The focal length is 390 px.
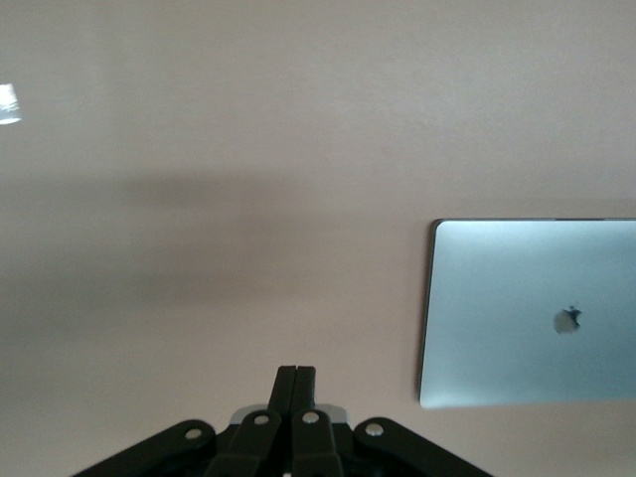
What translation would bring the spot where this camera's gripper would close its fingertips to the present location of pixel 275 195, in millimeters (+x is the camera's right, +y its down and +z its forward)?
(-32, -106, 193)

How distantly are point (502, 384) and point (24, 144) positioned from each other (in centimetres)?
52.5

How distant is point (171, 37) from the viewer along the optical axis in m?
0.316

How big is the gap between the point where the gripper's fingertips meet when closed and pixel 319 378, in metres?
0.260

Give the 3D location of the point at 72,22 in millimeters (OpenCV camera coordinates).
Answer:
(-201, -178, 308)

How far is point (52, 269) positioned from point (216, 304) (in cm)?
15.5

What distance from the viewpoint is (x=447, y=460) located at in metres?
0.095

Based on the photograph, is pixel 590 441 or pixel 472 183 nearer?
pixel 472 183

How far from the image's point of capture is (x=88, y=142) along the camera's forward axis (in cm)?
33.3

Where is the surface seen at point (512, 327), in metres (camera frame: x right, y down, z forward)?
(0.202, 0.090, 0.405)

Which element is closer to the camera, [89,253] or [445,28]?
[445,28]

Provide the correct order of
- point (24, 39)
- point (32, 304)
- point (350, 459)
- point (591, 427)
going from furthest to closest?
point (591, 427) > point (32, 304) > point (24, 39) > point (350, 459)

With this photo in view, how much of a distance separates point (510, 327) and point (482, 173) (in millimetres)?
167

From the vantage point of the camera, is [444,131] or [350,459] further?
[444,131]

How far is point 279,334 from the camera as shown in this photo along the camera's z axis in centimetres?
39.4

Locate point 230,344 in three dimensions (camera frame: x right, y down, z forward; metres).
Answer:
(-0.093, 0.104, 0.393)

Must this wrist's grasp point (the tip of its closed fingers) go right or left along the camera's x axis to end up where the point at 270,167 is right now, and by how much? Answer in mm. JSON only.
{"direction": "left", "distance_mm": 35}

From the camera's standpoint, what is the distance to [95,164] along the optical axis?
338 millimetres

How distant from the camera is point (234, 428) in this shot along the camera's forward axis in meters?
0.122

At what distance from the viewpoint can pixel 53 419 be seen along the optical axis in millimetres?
400

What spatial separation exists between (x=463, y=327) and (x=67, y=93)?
42.8 centimetres

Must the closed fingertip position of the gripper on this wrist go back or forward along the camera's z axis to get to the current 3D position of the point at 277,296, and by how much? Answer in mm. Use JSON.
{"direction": "forward", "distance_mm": 219}

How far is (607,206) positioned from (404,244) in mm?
211

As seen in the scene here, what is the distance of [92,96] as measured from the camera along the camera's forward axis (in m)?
0.323

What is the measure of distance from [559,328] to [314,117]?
1.112ft

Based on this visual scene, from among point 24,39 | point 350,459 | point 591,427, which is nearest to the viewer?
point 350,459

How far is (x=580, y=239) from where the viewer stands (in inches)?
15.15
